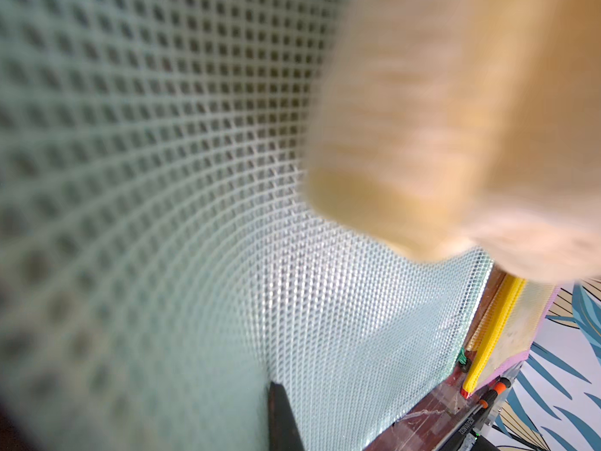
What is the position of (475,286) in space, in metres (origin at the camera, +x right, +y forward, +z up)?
(0.125, 0.225, -0.041)

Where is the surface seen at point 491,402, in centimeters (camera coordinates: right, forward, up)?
(29.1, 48.0, -25.6)

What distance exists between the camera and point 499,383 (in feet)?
1.674

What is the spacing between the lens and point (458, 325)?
0.767ft

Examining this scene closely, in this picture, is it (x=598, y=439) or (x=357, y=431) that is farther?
(x=598, y=439)

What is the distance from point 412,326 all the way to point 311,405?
0.077 meters

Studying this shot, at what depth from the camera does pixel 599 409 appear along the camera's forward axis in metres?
0.594

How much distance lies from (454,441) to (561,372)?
0.375 m

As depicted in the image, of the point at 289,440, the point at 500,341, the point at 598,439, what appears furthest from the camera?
the point at 598,439

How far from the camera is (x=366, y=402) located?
0.541ft

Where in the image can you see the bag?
(168, 198)

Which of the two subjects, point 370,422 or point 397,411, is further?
point 397,411

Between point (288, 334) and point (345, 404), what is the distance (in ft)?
0.245

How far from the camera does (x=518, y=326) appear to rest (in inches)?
14.37

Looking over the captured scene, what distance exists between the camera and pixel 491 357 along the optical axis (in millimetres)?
320

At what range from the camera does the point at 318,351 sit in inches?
4.46

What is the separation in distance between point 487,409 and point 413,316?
1.496ft

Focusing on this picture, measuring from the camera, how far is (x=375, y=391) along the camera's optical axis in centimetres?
16.9
